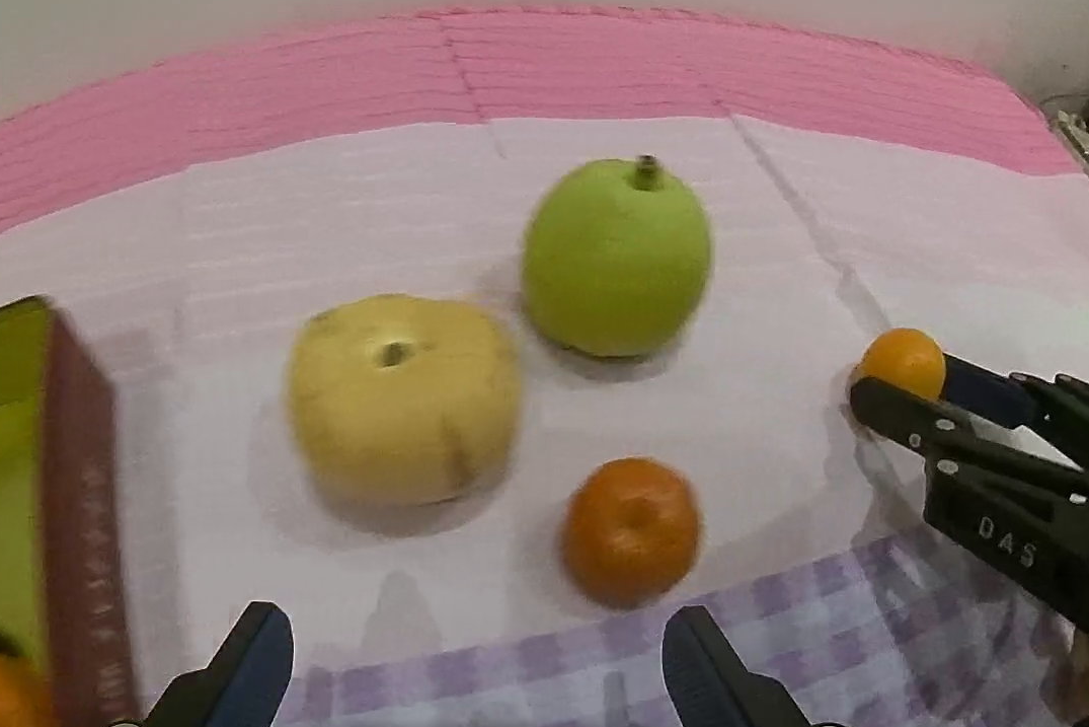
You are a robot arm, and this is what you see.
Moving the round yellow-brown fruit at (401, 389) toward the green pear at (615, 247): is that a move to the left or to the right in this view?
Right.
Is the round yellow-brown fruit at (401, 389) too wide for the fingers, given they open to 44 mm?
Yes.
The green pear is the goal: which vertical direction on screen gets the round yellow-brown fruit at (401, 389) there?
Up.
